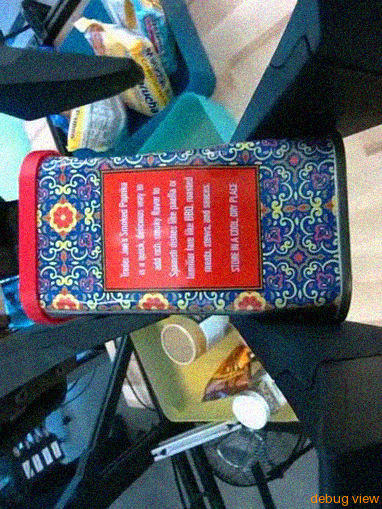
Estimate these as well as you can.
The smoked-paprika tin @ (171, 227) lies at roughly 8.0 cm from the camera.
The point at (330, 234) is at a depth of 7.6 cm.
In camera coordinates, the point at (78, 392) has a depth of 269.1 cm.
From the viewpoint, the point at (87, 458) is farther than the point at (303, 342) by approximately 41.1 cm.
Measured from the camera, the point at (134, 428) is 228.0 cm away.
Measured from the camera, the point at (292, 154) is 7.8 cm away.
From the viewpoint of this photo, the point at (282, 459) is 124.7 cm away.
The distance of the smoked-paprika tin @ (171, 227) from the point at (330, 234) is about 3.5 cm.
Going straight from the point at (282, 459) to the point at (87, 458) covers 101.8 cm.
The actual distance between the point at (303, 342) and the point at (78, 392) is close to 297.3 cm.
